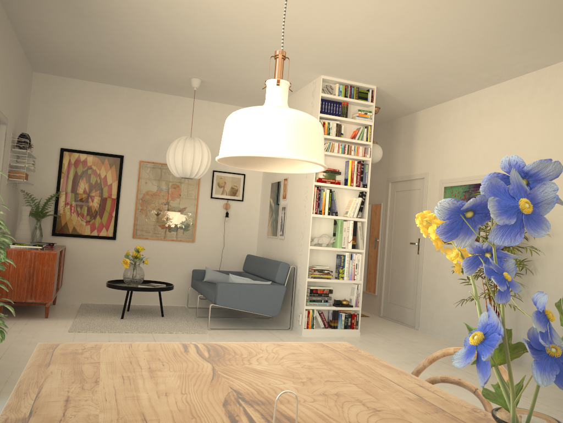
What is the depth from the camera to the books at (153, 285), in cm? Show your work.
Opposite edges: (138, 285), (165, 285)
Actual size across the view: about 31.7 cm
Apparent size = 165 - 138 = 27 px
Focal length: about 490 px
Distance = focal length * actual size / apparent size = 490 * 31.7 / 27 = 575.3 cm
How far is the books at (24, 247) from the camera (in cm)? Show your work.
Opposite edges: (9, 246), (43, 247)
Actual size across the view: about 35.8 cm
Apparent size = sqrt((43 - 9)^2 + (247 - 246)^2) = 34 px
Distance = focal length * actual size / apparent size = 490 * 35.8 / 34 = 515.9 cm
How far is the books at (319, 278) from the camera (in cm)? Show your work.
Opposite edges: (308, 277), (331, 278)
Actual size across the view: about 25.7 cm
Apparent size = sqrt((331 - 308)^2 + (278 - 277)^2) = 23 px
Distance = focal length * actual size / apparent size = 490 * 25.7 / 23 = 547.5 cm
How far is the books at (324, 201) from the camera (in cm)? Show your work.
Opposite edges: (325, 192), (322, 214)
Actual size across the view: about 26.2 cm
Apparent size = sqrt((325 - 322)^2 + (214 - 192)^2) = 22 px
Distance = focal length * actual size / apparent size = 490 * 26.2 / 22 = 583.5 cm
